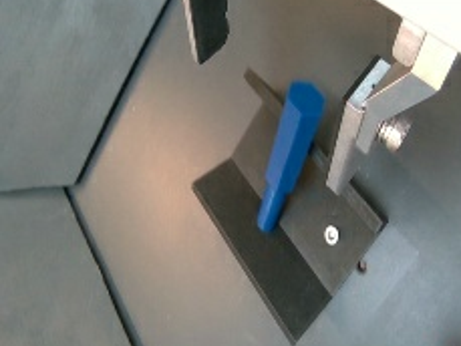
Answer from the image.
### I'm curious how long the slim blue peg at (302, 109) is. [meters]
About 0.098 metres, I think.

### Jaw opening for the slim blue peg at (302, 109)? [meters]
About 0.019 metres, judging by the image.

